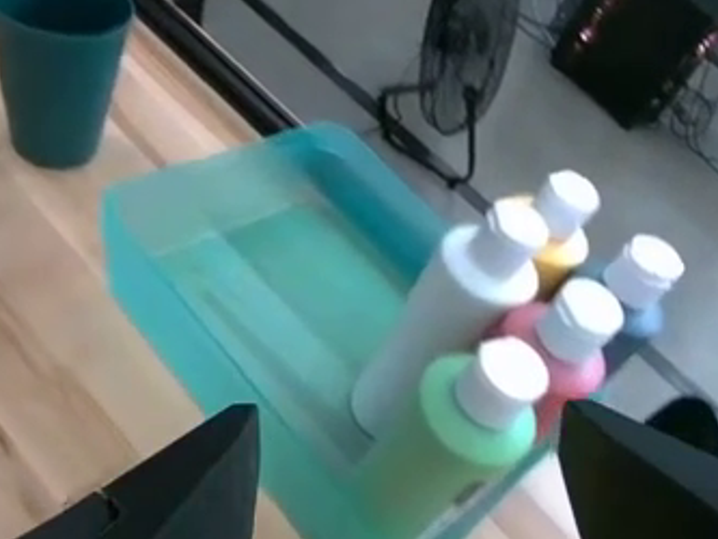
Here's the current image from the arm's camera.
Input: Cutting the photo along a vertical line between the blue bottle at pixel [641, 274] and the dark cup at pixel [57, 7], which half, left or right, would the blue bottle at pixel [641, 274] end up in?
Output: right
Input: Spin the picture a full turn in its own plane. Which side of the dark cup is the white bottle at pixel [479, 281] on then, right or left?
Output: right
Input: Splitting the photo down the middle, which half would be wrong to throw away if the white bottle at pixel [479, 281] is needed, right or left?
Output: right
Input: With x growing to the right, is centre_x minus the blue bottle at pixel [641, 274]'s x less than zero?
Output: yes
